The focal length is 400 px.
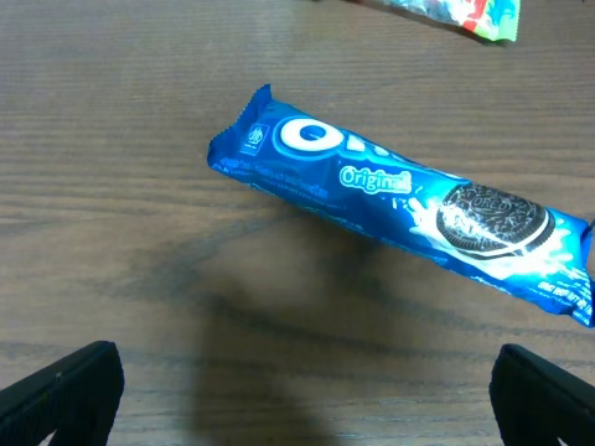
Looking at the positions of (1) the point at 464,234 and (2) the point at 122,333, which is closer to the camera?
(1) the point at 464,234

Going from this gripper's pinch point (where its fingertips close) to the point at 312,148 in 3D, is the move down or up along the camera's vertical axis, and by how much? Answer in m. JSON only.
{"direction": "up", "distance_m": 0.068}

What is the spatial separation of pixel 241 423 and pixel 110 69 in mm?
223

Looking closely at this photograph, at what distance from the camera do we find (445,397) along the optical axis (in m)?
0.181

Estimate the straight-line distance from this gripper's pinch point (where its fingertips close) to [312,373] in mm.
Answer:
98

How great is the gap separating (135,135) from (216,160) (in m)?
0.072

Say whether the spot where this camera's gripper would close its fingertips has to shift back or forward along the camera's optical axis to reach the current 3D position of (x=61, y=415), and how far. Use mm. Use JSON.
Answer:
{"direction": "back", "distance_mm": 17}

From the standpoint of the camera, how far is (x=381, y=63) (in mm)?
252

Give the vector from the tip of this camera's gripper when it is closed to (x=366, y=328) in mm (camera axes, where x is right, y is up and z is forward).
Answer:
(33, -17, 98)

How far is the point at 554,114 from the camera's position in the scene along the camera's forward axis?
0.235 m

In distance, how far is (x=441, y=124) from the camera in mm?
235

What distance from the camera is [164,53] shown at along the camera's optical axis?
10.23 inches

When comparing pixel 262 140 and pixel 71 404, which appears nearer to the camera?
pixel 71 404

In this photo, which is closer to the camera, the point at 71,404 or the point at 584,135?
the point at 71,404

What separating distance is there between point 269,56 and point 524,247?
18.6cm

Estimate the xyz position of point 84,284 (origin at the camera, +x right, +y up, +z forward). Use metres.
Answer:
(-0.108, -0.031, 0.205)

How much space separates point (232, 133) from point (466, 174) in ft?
0.424

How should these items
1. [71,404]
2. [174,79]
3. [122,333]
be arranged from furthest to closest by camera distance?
[174,79] > [122,333] > [71,404]

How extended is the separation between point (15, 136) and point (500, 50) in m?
0.304

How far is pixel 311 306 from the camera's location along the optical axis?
0.198m

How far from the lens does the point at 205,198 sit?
0.221 metres

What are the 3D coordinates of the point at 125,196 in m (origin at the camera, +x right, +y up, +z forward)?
(-0.095, 0.015, 0.223)

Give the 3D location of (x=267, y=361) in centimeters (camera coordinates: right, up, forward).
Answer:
(-1.4, -6.5, 18.9)

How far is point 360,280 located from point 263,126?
0.089 meters

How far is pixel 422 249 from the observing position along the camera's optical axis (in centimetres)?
17.9

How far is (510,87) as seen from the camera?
0.797 feet

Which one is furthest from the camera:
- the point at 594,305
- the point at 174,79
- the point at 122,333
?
the point at 174,79
